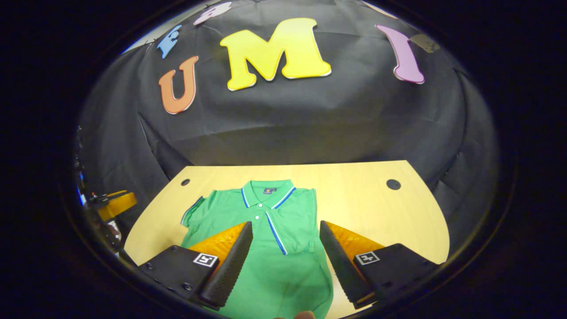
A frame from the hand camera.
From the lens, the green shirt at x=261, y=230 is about 12.3 inches away.
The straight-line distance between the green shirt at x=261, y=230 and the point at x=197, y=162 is 22.0 inches.
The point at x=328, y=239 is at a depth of 4.2 inches.
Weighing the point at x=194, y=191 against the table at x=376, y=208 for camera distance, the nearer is the table at x=376, y=208.
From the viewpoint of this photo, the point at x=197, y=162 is 25.8 inches away.
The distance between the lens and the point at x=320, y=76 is 13.3 inches.
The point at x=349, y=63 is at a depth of 11.3 inches.
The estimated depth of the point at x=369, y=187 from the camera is 15.0 inches.
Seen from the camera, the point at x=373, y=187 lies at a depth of 14.8 inches.
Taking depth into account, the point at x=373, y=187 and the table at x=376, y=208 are 3.6 inches apart.
